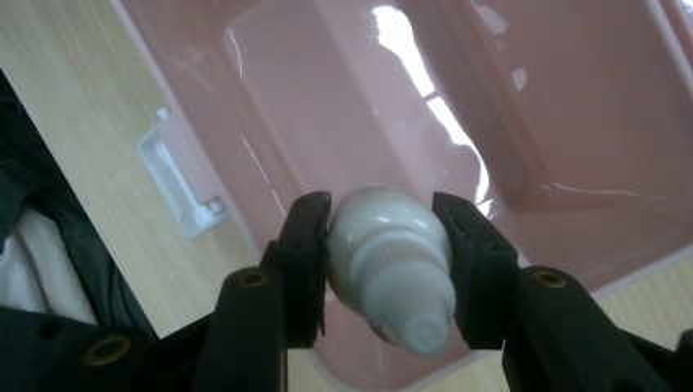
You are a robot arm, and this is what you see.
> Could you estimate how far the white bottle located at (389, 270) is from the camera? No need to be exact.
71 mm
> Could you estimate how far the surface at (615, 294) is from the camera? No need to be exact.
256 mm
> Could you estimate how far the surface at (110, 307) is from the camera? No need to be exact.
353 mm
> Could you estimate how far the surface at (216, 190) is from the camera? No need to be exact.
124 mm
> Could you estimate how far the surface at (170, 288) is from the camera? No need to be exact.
262 mm
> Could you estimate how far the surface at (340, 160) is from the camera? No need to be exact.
249 mm
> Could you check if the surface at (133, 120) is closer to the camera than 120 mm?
No
